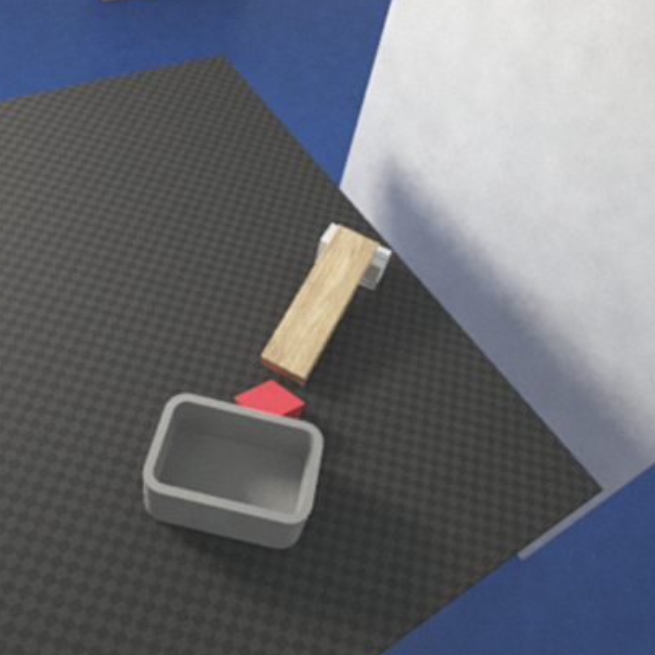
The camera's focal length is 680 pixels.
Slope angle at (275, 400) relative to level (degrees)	33 deg
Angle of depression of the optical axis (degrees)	52 deg
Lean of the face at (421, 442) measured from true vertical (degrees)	90 deg
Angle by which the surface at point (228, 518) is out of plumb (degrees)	1 deg
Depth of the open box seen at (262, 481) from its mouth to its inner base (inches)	2.3 in
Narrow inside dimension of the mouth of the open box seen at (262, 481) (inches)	3.3 in
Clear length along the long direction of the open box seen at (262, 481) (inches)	5.3 in
